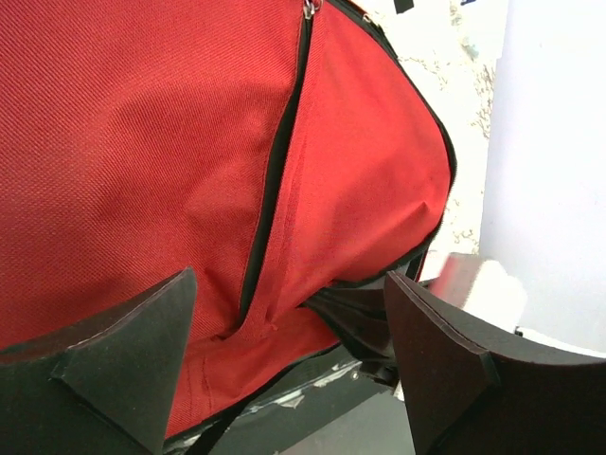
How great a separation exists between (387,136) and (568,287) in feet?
2.036

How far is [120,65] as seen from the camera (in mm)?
142

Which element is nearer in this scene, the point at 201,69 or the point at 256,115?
the point at 201,69

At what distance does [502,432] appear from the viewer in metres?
0.064

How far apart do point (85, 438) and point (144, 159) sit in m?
0.113

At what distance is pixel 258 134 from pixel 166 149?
59 millimetres

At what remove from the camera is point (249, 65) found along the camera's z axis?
186 millimetres

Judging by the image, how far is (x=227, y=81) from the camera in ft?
0.585

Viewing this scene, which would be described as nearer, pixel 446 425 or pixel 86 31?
pixel 446 425

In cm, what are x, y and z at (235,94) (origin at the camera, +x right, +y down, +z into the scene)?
(-3.5, -6.9, 18.4)

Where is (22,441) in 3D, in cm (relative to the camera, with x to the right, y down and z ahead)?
(-4.7, 3.5, 6.2)

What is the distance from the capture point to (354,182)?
0.299 m

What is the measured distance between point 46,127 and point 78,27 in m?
0.038

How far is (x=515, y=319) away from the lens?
0.625ft

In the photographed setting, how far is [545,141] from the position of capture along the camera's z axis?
731 millimetres

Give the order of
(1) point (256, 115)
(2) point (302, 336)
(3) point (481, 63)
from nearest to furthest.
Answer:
(1) point (256, 115), (2) point (302, 336), (3) point (481, 63)

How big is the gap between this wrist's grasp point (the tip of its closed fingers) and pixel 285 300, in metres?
0.115

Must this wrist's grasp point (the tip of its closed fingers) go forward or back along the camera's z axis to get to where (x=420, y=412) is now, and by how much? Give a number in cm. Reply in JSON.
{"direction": "back", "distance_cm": 4.6}

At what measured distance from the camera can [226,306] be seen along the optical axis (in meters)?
0.219

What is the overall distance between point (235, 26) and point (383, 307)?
0.631 ft

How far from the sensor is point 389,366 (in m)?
0.252

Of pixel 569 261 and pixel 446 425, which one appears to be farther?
pixel 569 261

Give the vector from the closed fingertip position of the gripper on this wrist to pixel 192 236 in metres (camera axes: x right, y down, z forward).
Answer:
(-0.053, -0.017, 0.046)

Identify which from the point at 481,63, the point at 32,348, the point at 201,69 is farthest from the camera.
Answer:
the point at 481,63

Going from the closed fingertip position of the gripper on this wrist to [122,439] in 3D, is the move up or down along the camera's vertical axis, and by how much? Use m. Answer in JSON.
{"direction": "down", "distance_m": 0.031}

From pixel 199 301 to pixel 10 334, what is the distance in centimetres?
8.5

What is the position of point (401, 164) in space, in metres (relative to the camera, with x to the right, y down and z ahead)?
(0.084, -0.060, 0.327)
